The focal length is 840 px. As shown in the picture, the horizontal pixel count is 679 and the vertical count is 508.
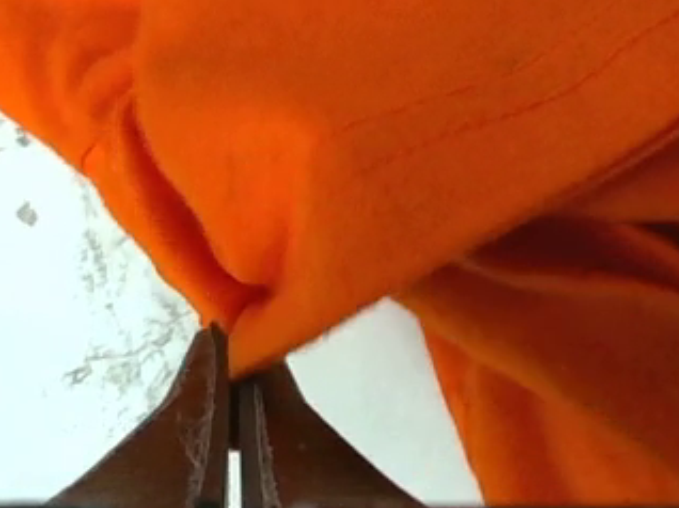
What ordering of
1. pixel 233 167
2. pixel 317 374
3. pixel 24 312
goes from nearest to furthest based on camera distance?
pixel 233 167 → pixel 317 374 → pixel 24 312

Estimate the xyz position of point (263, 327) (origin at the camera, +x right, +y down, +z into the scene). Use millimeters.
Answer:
(-12, 11, 129)

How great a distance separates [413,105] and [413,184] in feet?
0.043

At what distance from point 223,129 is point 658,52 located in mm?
64

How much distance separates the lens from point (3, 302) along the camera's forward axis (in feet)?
0.920

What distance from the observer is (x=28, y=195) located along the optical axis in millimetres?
260

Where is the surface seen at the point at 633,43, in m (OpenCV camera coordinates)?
(0.038, -0.028, 0.112)

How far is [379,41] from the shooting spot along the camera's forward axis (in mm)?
128

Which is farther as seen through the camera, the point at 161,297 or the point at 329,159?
the point at 161,297

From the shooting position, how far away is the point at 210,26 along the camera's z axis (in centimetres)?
13.9

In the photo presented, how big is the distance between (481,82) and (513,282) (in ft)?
0.101

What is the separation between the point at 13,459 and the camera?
0.297 metres

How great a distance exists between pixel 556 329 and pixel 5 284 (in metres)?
0.209

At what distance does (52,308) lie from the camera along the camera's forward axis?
263mm

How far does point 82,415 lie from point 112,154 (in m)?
0.118

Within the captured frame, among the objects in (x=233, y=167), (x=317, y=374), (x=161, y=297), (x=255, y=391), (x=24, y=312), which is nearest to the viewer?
(x=255, y=391)

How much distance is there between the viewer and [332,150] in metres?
0.121

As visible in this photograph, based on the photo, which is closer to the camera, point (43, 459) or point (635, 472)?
point (635, 472)

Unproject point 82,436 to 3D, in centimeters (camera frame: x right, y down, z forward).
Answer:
(-8.4, 6.0, 26.7)

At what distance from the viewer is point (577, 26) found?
11.7 cm

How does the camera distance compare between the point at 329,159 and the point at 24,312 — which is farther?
the point at 24,312

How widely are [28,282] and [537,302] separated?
0.633ft

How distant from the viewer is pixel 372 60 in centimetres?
12.7
